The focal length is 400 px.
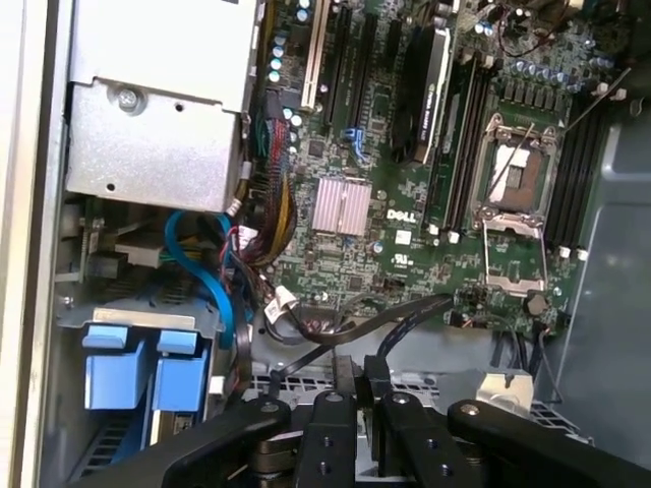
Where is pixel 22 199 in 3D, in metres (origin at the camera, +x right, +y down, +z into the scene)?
(-0.114, -0.018, 0.150)

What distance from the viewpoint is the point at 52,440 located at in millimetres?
195

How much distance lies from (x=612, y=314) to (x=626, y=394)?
0.067 metres

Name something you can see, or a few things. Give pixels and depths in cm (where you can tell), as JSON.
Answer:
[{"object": "disk", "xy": [137, 371], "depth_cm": 18.6}, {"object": "blue wire", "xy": [209, 276]}, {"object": "motherboard", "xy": [407, 203], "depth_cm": 34.1}, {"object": "black wire", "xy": [410, 319]}]

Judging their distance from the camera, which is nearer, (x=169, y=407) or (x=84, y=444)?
(x=169, y=407)

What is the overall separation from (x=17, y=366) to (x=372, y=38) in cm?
30.3

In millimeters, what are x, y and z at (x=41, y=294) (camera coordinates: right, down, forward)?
(-115, 19, 160)

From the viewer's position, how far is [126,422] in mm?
284

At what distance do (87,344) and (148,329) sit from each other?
27mm

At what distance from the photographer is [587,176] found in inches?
14.60

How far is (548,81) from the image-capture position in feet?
1.142

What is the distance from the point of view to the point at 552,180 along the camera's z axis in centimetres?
36.7

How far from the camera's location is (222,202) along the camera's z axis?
0.172 meters

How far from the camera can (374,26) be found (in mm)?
304

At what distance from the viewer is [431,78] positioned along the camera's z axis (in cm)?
25.6

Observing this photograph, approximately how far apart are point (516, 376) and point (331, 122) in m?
0.237

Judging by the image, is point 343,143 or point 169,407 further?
point 343,143

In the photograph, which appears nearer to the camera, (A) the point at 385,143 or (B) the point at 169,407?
(B) the point at 169,407
